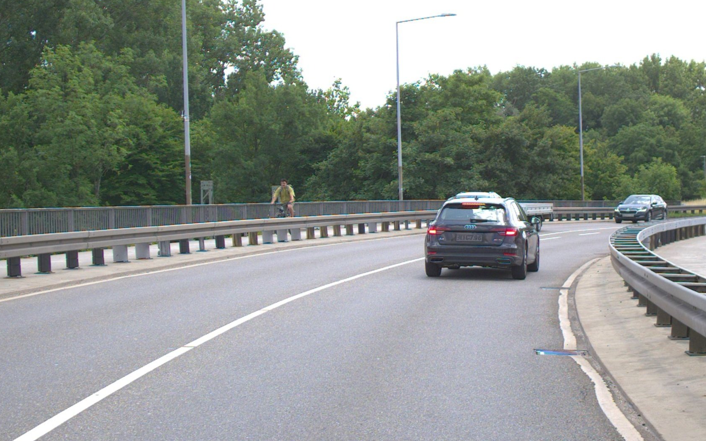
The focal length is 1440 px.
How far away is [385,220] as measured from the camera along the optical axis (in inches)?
1852

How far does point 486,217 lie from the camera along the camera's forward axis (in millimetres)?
24384

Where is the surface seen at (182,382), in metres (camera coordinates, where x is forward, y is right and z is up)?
(11.35, -1.33, -1.26)

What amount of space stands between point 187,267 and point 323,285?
16.8 feet

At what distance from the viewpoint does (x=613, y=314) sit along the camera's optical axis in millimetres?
17363

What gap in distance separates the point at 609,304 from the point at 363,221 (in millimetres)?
26210

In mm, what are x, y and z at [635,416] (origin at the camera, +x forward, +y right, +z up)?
(9974, 1953, -1345)

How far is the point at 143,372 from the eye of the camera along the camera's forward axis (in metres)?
11.8

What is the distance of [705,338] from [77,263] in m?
16.5

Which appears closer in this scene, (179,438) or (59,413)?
(179,438)

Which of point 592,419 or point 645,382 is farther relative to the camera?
point 645,382

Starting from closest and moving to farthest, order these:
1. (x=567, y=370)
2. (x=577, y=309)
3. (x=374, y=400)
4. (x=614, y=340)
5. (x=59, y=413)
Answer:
(x=59, y=413), (x=374, y=400), (x=567, y=370), (x=614, y=340), (x=577, y=309)

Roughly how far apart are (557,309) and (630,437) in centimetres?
1002

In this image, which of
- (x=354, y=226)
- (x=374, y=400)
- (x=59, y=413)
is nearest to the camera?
(x=59, y=413)

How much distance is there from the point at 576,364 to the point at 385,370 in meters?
1.84

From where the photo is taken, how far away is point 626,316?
56.0 feet

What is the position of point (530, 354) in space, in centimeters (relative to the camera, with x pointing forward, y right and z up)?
(1393, 171, -128)

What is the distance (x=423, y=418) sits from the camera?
388 inches

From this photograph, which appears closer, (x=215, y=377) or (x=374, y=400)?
(x=374, y=400)

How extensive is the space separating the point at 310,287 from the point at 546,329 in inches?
262

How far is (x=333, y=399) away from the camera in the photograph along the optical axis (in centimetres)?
1065

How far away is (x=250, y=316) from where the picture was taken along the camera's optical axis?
681 inches

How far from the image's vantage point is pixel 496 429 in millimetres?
9527
